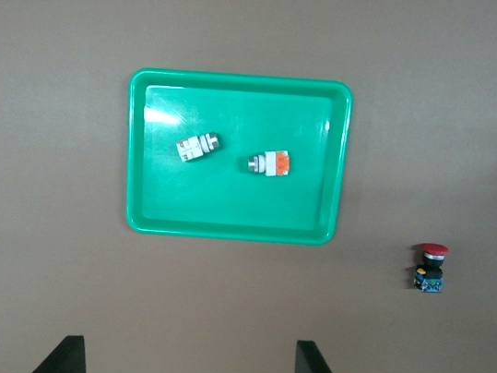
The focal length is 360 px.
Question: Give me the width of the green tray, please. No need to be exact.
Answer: 34 cm

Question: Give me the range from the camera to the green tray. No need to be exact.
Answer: 59 cm

